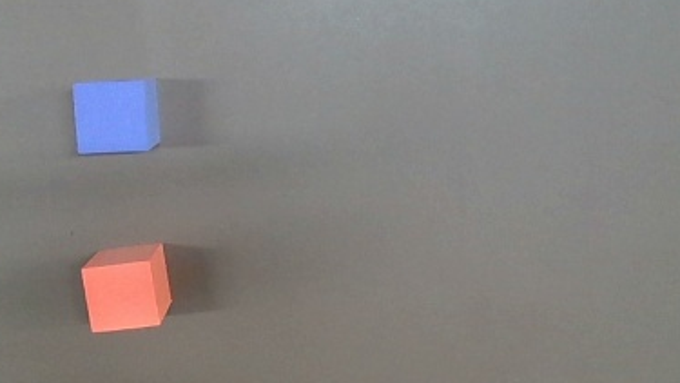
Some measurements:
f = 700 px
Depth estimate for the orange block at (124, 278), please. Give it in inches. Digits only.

24.4

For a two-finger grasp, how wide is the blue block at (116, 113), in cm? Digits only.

7.0

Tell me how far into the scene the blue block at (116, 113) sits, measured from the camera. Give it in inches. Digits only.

23.4

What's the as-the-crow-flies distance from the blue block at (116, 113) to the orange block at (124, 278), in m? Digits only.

0.147

